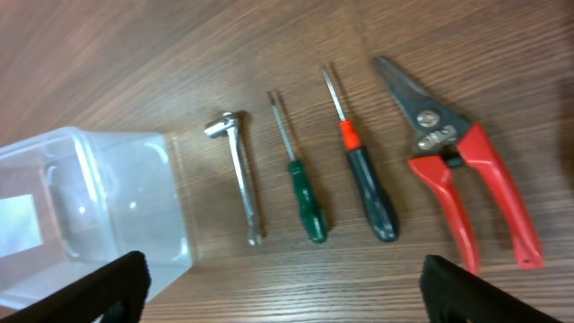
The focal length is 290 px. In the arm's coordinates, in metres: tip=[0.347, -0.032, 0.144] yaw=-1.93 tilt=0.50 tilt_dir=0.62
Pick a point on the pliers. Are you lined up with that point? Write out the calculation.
Pliers: at (453, 144)
Where the gripper would land: (361, 180)
Gap right in the picture ≈ 0.060 m
Gap up in the picture ≈ 0.030 m
Picture right, in the arm's axes = (cos(yaw), sin(yaw)) = (cos(-1.93), sin(-1.93)) = (-0.352, -0.936)
Picture up, in the arm's axes = (-sin(yaw), cos(yaw)) = (0.936, -0.352)
Move = gap right × picture right + gap up × picture up = 0.060 × (-0.352, -0.936) + 0.030 × (0.936, -0.352) = (0.007, -0.067) m
Target = tip + move = (0.347, -0.032) + (0.007, -0.067) = (0.354, -0.099) m
Distance to move = √(0.007² + (-0.067)²) = 0.067 m
Lined up (within 0.02 m)? 0.067 ≥ 0.02, so no
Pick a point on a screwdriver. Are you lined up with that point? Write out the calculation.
Screwdriver: at (379, 207)
Where the gripper would land: (361, 180)
Gap right in the picture ≈ 0.016 m
Gap up in the picture ≈ -0.019 m
Picture right, in the arm's axes = (cos(yaw), sin(yaw)) = (cos(-1.93), sin(-1.93)) = (-0.352, -0.936)
Picture up, in the arm's axes = (-sin(yaw), cos(yaw)) = (0.936, -0.352)
Move = gap right × picture right + gap up × picture up = 0.016 × (-0.352, -0.936) + (-0.019) × (0.936, -0.352) = (-0.023, -0.008) m
Target = tip + move = (0.347, -0.032) + (-0.023, -0.008) = (0.324, -0.040) m
Distance to move = √((-0.023)² + (-0.008)²) = 0.024 m
Lined up (within 0.02 m)? 0.024 ≥ 0.02, so no
